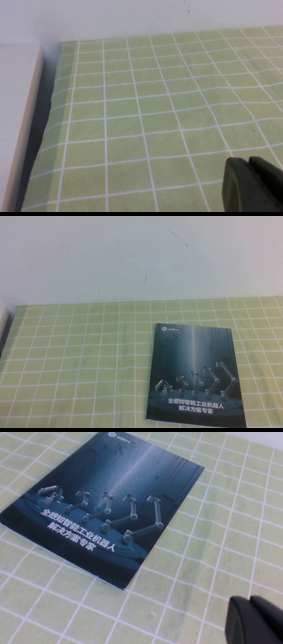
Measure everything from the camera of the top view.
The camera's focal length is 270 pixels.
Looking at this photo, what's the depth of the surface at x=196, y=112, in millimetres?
404mm
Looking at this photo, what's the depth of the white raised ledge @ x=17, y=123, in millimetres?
398mm
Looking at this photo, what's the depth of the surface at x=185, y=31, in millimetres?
630mm
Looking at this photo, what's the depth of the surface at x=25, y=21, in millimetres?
575mm
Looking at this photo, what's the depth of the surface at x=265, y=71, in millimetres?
487mm
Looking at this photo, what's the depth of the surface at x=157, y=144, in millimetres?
356mm
